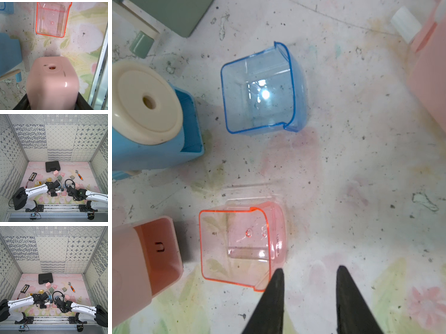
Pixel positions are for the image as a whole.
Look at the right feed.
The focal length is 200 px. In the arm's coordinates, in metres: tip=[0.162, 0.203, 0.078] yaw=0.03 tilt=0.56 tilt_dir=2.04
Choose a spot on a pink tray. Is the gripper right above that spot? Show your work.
Pink tray: at (241, 247)
Spot straight below the gripper: (331, 236)
Error right in the picture ≈ -0.081 m
Error up in the picture ≈ -0.016 m
Picture right, in the arm's axes = (cos(yaw), sin(yaw)) = (cos(0.03), sin(0.03)) = (1.000, 0.030)
Picture up, in the arm's axes = (-sin(yaw), cos(yaw)) = (-0.030, 1.000)
Move = error right · picture right + error up · picture up = -0.081 · (1.000, 0.030) + (-0.016) · (-0.030, 1.000) = (-0.081, -0.018) m
New position = tip + move = (0.162, 0.203) + (-0.081, -0.018) = (0.081, 0.185) m
Length of the move = √((-0.081)² + (-0.018)²) = 0.083 m
Lined up (within 0.02 m)? 0.083 ≥ 0.02, so no
